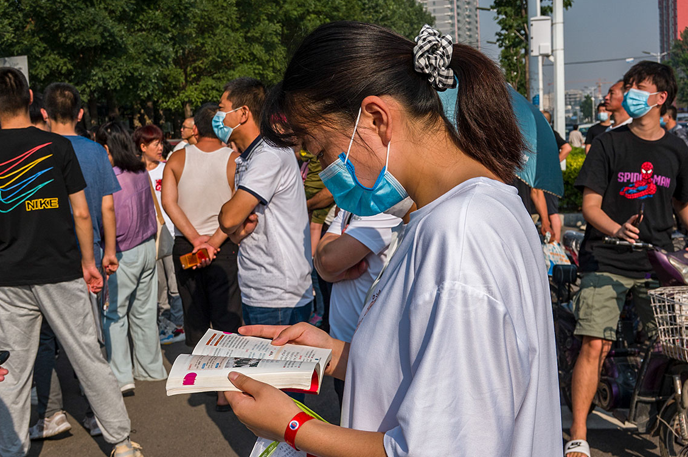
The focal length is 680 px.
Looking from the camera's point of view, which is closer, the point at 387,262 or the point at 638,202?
the point at 387,262

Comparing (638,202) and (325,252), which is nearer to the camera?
(325,252)

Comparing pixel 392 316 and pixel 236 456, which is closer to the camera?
pixel 392 316

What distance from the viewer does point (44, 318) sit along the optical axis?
4.54 meters

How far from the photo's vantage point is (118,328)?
17.5 ft

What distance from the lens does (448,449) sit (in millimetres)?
1219

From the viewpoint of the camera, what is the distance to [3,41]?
17.7 metres

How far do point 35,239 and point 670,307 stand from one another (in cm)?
344

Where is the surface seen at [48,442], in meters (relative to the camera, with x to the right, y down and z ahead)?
(-2.00, 1.45, 4.62)

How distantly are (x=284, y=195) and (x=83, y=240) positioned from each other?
50.0 inches

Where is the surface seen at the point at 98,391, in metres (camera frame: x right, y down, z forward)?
(-1.44, 0.95, 3.98)

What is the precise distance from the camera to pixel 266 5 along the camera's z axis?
30692 millimetres

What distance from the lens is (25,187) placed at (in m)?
3.88

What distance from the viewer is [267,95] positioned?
1887 millimetres

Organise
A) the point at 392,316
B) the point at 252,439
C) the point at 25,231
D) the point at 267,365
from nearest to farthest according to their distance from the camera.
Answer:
the point at 392,316 < the point at 267,365 < the point at 25,231 < the point at 252,439

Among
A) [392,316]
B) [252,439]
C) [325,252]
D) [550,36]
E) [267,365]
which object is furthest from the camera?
[550,36]

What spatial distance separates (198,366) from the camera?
174 cm

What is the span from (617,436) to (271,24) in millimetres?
28964

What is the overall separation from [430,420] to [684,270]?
110 inches

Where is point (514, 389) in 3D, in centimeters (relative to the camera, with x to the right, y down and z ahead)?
(32, 30, 128)

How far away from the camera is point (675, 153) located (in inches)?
160

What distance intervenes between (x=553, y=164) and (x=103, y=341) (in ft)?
13.1

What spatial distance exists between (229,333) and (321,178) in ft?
1.83
